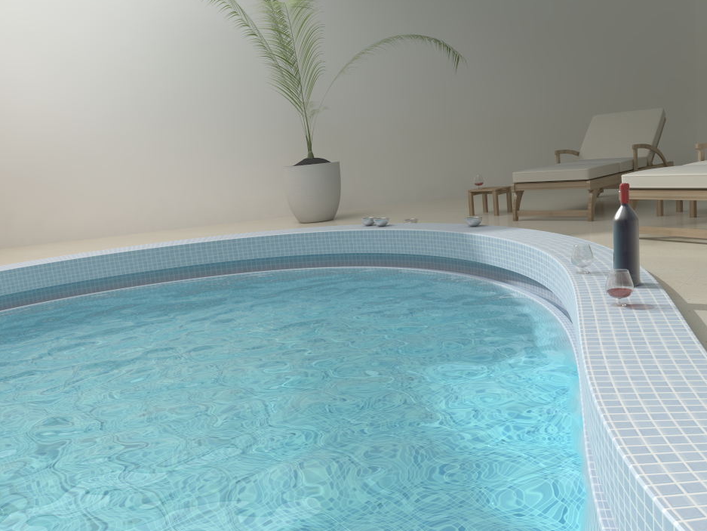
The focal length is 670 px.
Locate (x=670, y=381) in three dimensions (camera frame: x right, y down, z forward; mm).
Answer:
(846, 308, 1793)

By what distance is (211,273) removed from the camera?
6.20m

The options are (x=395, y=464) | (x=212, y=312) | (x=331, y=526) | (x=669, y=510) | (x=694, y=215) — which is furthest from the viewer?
(x=694, y=215)

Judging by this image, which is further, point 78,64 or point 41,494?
point 78,64

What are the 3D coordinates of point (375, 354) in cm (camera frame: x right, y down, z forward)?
(11, 45, 337)

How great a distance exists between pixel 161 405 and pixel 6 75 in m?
6.44

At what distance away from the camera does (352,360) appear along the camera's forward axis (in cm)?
331

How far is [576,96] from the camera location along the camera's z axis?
882 cm

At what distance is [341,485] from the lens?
2097mm

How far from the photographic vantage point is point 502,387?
2769 millimetres

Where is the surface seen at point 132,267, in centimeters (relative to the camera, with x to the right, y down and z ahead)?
(-197, 1, 595)

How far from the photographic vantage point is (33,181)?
8.00 m

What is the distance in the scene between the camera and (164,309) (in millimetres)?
4947

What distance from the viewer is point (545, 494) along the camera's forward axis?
193cm

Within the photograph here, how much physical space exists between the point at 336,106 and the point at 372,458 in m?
6.69

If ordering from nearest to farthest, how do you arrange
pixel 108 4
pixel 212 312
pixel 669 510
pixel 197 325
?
pixel 669 510 → pixel 197 325 → pixel 212 312 → pixel 108 4

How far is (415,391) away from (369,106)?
617cm

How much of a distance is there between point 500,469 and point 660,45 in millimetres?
8463

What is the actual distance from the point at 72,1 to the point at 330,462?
24.2 feet

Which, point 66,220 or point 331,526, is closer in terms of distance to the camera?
point 331,526

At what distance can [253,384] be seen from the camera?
123 inches

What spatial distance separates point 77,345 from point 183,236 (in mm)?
3417

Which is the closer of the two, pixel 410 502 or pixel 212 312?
pixel 410 502
